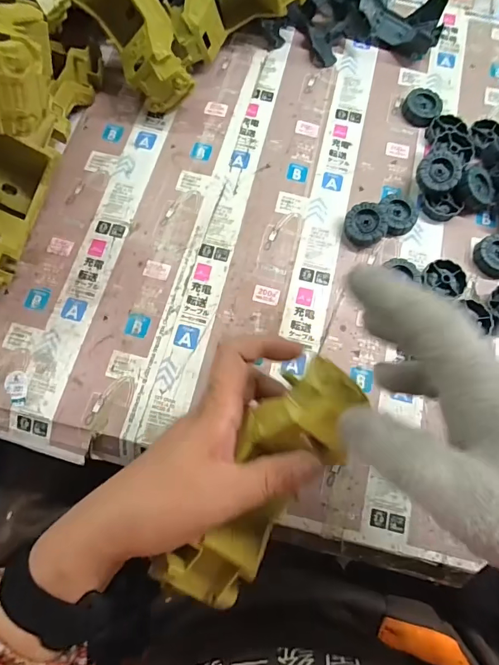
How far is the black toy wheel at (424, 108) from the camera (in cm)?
44.9
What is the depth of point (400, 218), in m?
0.403
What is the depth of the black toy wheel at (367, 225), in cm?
40.1
